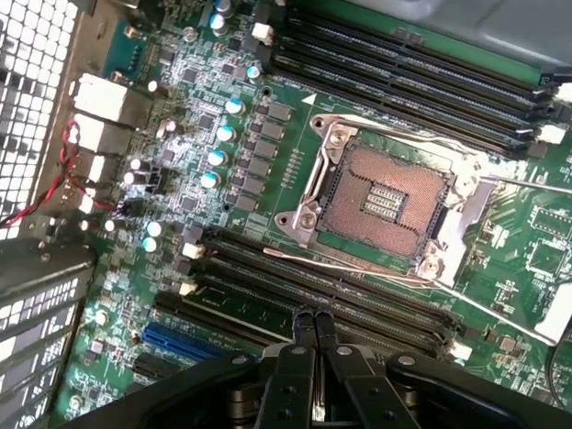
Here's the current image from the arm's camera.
Tell me the distance from the viewpoint to the surface at (x=218, y=320). (in millimetres)

196 mm

Tell me how far into the scene the surface at (x=131, y=333) sits, measured from the camera. (in millimetres)

214 mm

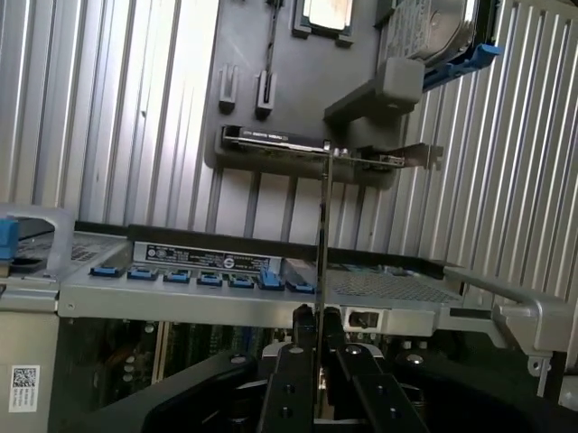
Tell me the distance from the viewpoint to the surface at (x=408, y=363). (in millimetres)

101 mm

Tell me how far into the scene the surface at (x=128, y=209) sits, measured from the camera. (in millimetres)

344 mm

